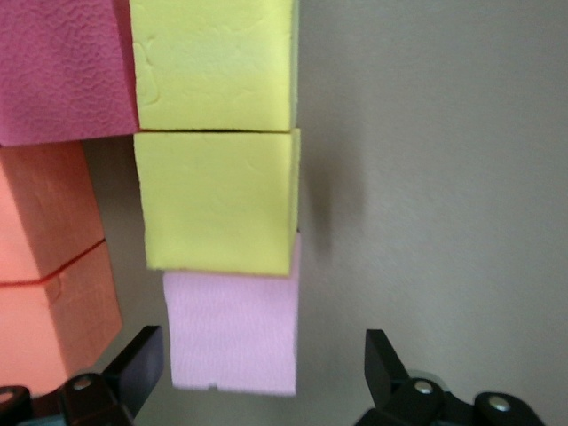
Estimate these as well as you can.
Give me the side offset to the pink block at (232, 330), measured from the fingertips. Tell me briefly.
Roughly 1.6 cm left for the pink block at (232, 330).
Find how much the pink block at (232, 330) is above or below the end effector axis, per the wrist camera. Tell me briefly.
Target offset 0.8 cm up.
